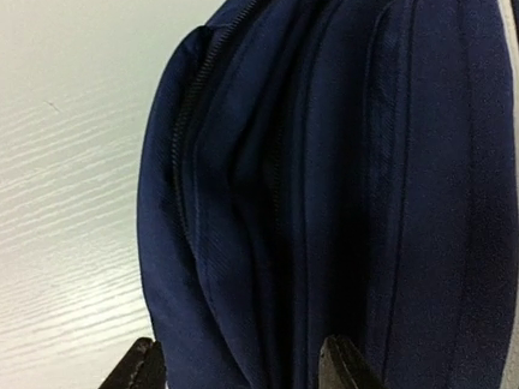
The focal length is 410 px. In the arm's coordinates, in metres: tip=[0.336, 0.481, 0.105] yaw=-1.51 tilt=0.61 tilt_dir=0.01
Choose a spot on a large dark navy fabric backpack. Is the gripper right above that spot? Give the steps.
Large dark navy fabric backpack: pixel (389, 154)
Going straight down, the gripper lands at: (249, 316)
Gap right in the picture ≈ 0.047 m
Gap up in the picture ≈ 0.054 m
Picture right, in the arm's axes = (cos(yaw), sin(yaw)) = (cos(-1.51), sin(-1.51)) = (0.061, -0.998)
Picture up, in the arm's axes = (-sin(yaw), cos(yaw)) = (0.998, 0.061)
Move = gap right × picture right + gap up × picture up = 0.047 × (0.061, -0.998) + 0.054 × (0.998, 0.061) = (0.057, -0.044) m
New position = tip + move = (0.336, 0.481) + (0.057, -0.044) = (0.393, 0.437) m
Length of the move = √(0.057² + (-0.044)²) = 0.072 m
Lined up (within 0.02 m)? 0.072 ≥ 0.02, so no
